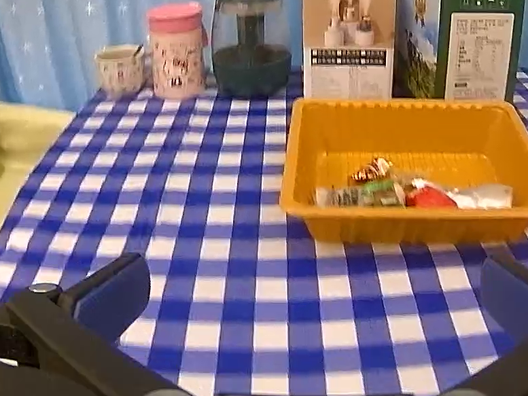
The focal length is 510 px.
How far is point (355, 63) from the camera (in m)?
0.74
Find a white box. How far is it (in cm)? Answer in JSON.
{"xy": [347, 34], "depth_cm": 72.0}
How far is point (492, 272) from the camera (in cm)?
12.9
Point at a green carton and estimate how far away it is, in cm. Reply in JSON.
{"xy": [456, 31], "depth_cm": 63.8}
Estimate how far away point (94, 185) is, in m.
0.57
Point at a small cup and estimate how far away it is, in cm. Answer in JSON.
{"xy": [119, 72], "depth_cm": 77.5}
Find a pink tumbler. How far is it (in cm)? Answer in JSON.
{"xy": [175, 51], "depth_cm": 76.4}
